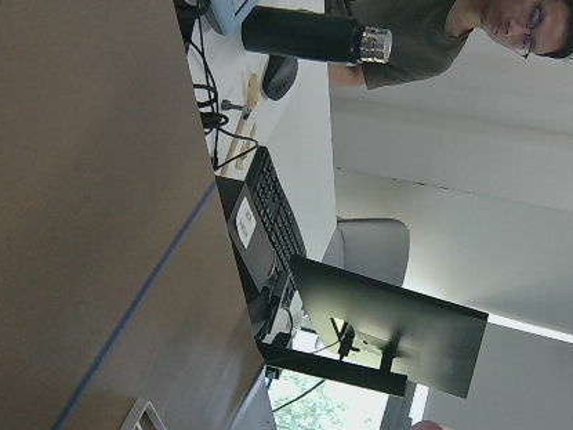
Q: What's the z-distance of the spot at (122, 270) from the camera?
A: It's roughly 0.63 meters from the lens.
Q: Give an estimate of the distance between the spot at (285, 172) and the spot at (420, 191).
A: That's roughly 1.17 meters.
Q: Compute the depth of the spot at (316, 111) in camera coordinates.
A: I'd estimate 1.45 meters.
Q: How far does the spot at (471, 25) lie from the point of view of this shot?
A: The spot at (471, 25) sits about 1.71 meters away.
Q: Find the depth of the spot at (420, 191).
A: Estimated at 2.38 meters.
